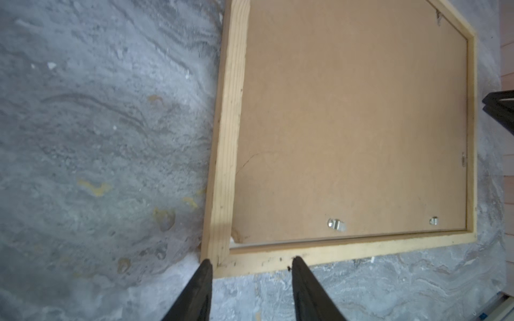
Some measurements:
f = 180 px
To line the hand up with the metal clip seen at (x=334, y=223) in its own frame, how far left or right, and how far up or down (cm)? 8.2 centimeters right, then 3.6 centimeters down
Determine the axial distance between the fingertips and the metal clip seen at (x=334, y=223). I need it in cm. 6.9 centimeters
